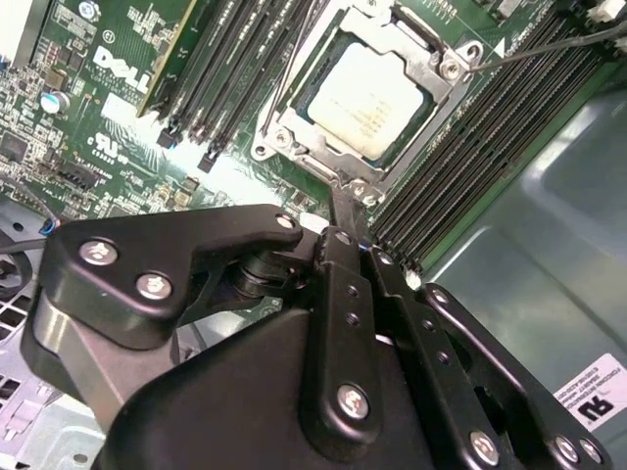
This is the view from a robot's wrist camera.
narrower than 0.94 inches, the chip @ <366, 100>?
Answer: no
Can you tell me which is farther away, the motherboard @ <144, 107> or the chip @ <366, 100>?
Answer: the chip
